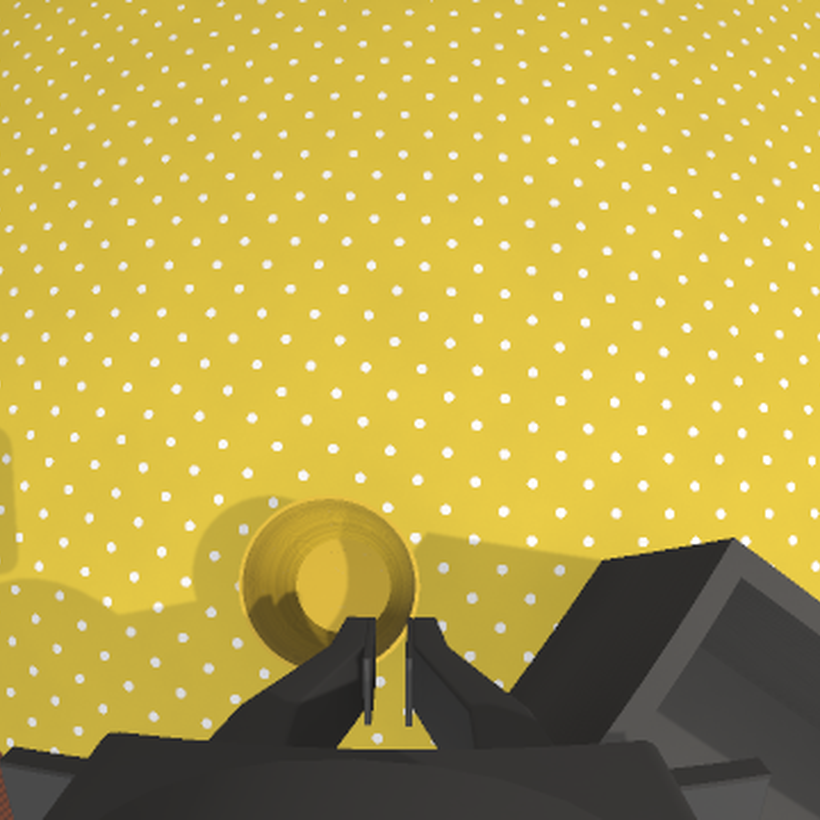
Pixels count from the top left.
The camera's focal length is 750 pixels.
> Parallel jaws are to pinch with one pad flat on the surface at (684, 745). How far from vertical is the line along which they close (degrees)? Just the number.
0
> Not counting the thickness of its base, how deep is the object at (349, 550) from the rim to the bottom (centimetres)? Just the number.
3.9
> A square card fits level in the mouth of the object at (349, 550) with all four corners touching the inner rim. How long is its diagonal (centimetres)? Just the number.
4.8
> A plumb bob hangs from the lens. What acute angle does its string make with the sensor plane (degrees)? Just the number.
77
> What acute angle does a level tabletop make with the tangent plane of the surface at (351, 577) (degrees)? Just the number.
0
